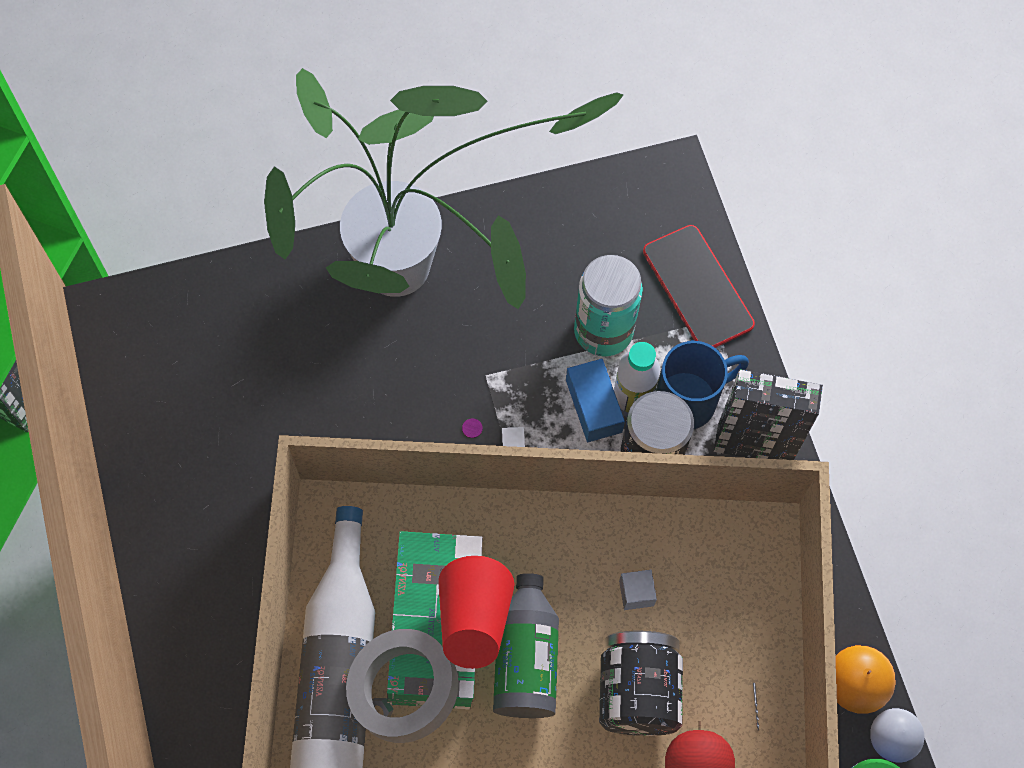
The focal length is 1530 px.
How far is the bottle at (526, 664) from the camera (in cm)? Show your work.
Physical span ≈ 15.5 cm
Edge pixels: (524, 717), (530, 573)
Apparent span = sqrt((530 - 524)^2 + (717 - 573)^2) = 144 px
Depth = focal length * physical span / apparent span = 1530 * 15.5 / 144 = 164.7 cm
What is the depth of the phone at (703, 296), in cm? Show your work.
Physical span ≈ 15.6 cm
Edge pixels: (667, 235), (729, 340)
Apparent span = sqrt((729 - 667)^2 + (340 - 235)^2) = 122 px
Depth = focal length * physical span / apparent span = 1530 * 15.6 / 122 = 195.6 cm
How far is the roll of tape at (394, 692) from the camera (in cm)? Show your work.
Physical span ≈ 11.4 cm
Edge pixels: (362, 725), (441, 646)
Apparent span = sqrt((441 - 362)^2 + (725 - 646)^2) = 112 px
Depth = focal length * physical span / apparent span = 1530 * 11.4 / 112 = 155.7 cm
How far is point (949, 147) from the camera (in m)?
2.94
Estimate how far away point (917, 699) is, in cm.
253.8
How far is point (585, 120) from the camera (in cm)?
162.0
